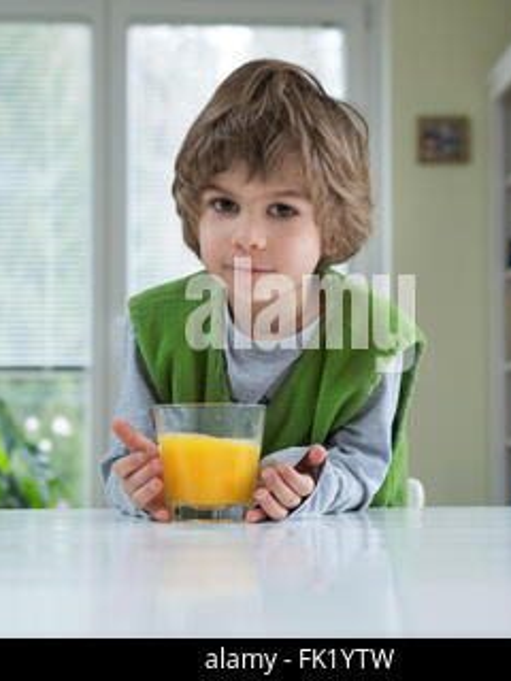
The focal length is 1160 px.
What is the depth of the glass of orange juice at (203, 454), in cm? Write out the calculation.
Endpoints: (210, 402), (210, 521)
Real size ~ 8.0 cm
Size in pixels = 521 - 402 = 119 px
Depth = focal length * real size / size in pixels = 1160 * 8.0 / 119 = 78.0 cm
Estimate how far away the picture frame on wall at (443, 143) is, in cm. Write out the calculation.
Endpoints: (415, 139), (471, 139)
Real size ~ 19.4 cm
Size in pixels = 471 - 415 = 56 px
Depth = focal length * real size / size in pixels = 1160 * 19.4 / 56 = 401.9 cm
